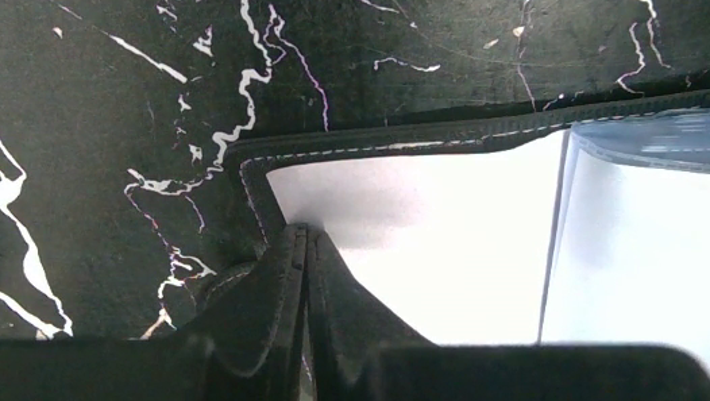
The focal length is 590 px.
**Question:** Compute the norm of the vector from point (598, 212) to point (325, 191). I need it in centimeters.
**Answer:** Somewhere around 6.1 cm.

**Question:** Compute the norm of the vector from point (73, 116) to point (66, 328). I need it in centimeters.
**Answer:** Somewhere around 9.1 cm.

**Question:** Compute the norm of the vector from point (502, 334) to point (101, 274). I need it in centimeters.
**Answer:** Somewhere around 11.8 cm.

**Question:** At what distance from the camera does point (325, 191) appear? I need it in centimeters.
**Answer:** That's 13.9 cm.

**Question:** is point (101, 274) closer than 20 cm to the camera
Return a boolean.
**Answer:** true

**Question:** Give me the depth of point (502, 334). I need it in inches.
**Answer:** 6.9 in, roughly.

